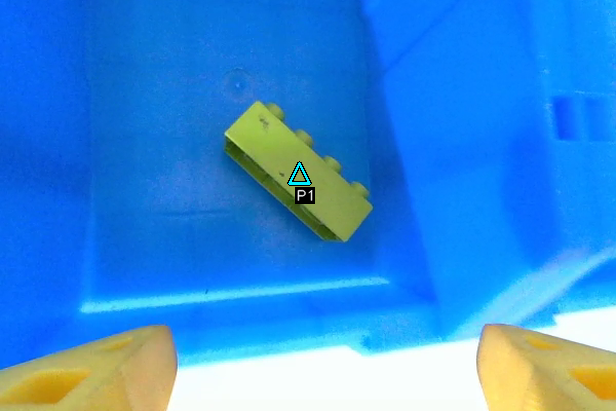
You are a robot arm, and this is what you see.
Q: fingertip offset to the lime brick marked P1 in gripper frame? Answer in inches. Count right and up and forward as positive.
[-0.4, 0.4, 3.1]

